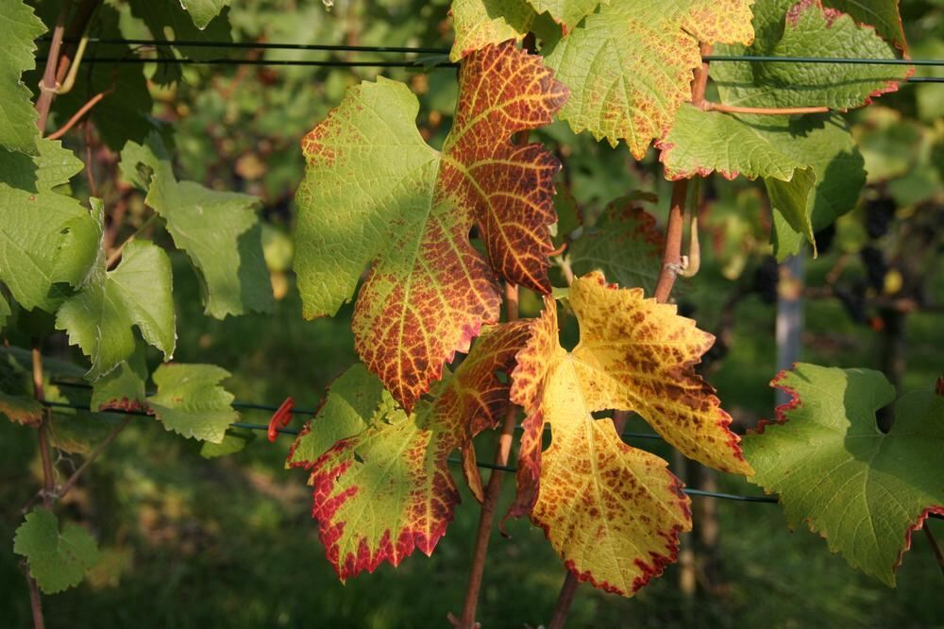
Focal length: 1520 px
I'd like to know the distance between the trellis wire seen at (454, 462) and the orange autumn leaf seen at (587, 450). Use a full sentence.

The actual distance between the trellis wire seen at (454, 462) and the orange autumn leaf seen at (587, 450) is close to 86 mm.

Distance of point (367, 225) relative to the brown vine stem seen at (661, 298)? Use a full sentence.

The actual distance between the brown vine stem seen at (661, 298) and point (367, 225) is close to 133 mm.

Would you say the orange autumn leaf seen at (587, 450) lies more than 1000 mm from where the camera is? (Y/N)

N

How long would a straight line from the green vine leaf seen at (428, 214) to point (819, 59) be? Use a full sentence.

The Euclidean distance from the green vine leaf seen at (428, 214) to point (819, 59) measures 180 mm.

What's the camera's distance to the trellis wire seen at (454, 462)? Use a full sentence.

The camera depth at the trellis wire seen at (454, 462) is 677 mm.

